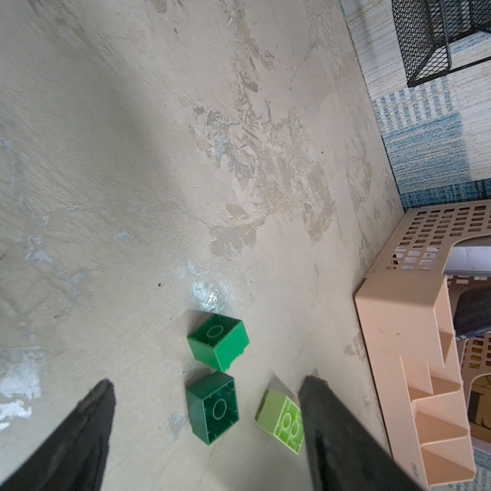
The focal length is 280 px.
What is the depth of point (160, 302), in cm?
18.9
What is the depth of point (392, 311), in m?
0.34
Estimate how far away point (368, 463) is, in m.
0.06
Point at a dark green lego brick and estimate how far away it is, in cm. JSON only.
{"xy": [211, 397], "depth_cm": 19.6}
